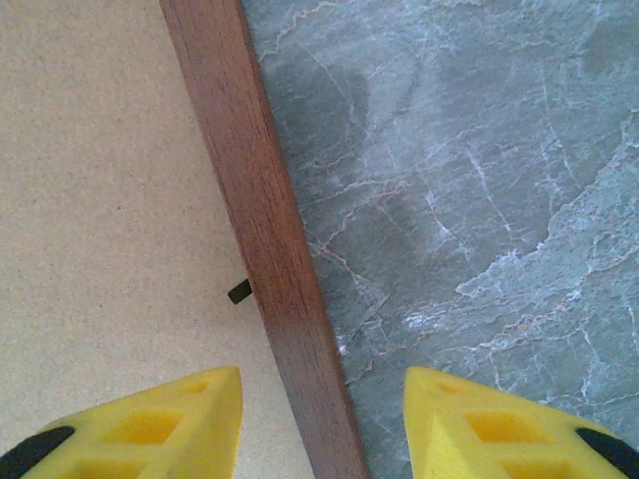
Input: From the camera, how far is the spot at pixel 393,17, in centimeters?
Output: 10
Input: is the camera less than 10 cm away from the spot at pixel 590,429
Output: yes
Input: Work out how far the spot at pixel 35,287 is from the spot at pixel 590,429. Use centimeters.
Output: 14
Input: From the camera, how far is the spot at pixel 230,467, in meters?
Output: 0.08
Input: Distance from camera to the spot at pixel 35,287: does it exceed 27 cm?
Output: no
